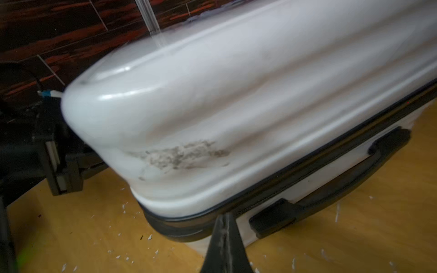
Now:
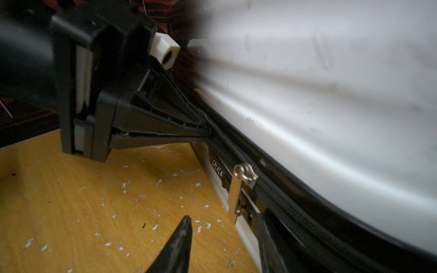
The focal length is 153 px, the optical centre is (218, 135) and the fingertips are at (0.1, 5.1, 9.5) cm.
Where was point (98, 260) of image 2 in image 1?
[113, 269]
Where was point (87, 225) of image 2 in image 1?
[101, 246]
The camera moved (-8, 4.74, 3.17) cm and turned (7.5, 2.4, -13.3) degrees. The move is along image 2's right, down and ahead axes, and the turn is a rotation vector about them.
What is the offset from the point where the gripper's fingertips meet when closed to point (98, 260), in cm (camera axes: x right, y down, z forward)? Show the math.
Same point in image 1: (113, 269)
Lens distortion: small, but non-square pixels can throw off triangulation
Estimated depth ≈ 17.2 cm
Right of the camera ≈ -13.5 cm
Down from the camera ≈ 13.1 cm
Offset = (right, down, depth) - fingertips = (-13.5, 13.1, 17.2) - (0.1, 5.1, 9.5) = (-13.6, 8.0, 7.7) cm
Between the fingers? no
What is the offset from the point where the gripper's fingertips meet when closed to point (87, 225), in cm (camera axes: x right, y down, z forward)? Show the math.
Same point in image 1: (101, 246)
Lens distortion: small, but non-square pixels can throw off triangulation
Estimated depth ≈ 20.4 cm
Right of the camera ≈ -17.5 cm
Down from the camera ≈ 11.2 cm
Offset = (right, down, depth) - fingertips = (-17.5, 11.2, 20.4) - (0.1, 5.1, 9.5) = (-17.6, 6.1, 10.9) cm
Between the fingers? no
